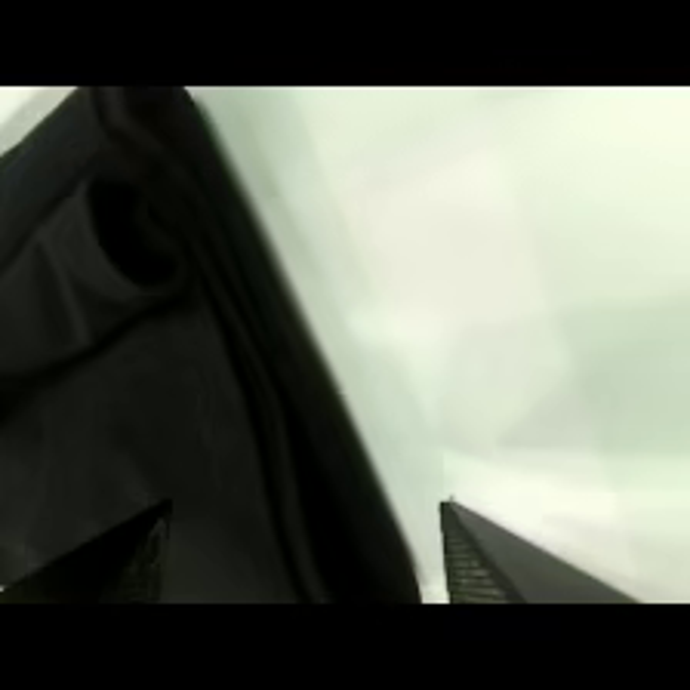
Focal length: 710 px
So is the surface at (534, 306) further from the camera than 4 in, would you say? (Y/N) Y
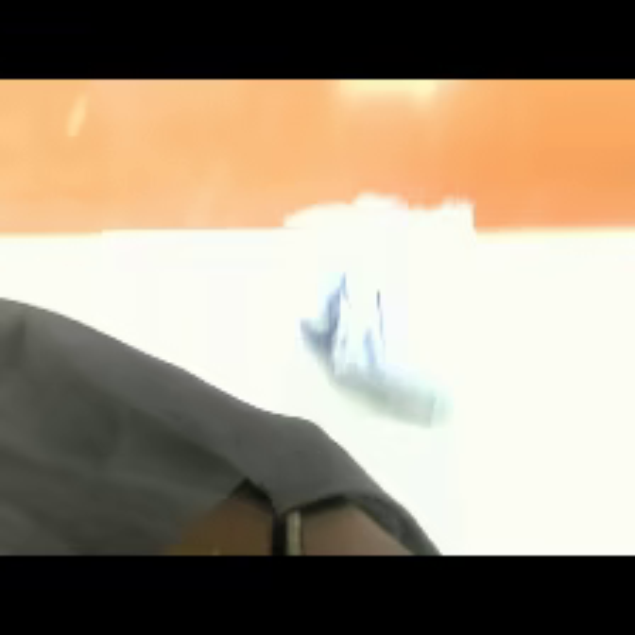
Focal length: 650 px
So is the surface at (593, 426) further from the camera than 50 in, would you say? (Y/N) N
